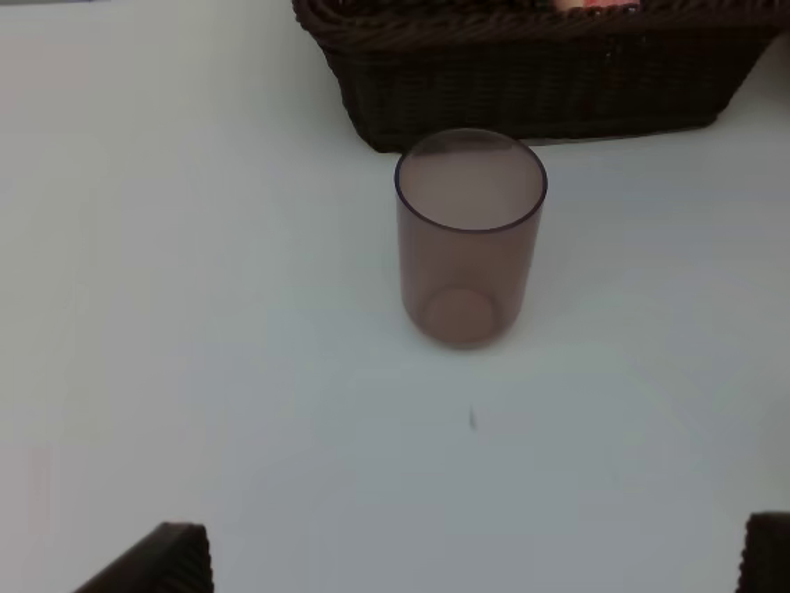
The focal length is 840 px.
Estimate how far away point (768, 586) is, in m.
0.112
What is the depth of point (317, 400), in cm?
41.2
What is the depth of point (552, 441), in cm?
40.4
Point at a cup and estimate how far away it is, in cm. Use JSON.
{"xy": [470, 187], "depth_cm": 39.9}
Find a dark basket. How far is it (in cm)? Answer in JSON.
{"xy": [518, 68], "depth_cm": 47.4}
